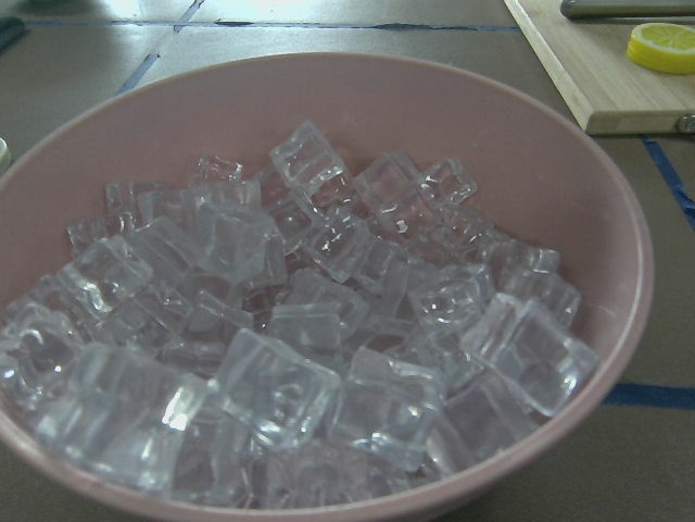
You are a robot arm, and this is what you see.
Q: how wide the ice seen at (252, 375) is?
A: Best guess: 0.027 metres.
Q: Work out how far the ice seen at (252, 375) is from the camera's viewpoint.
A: Around 0.123 metres.
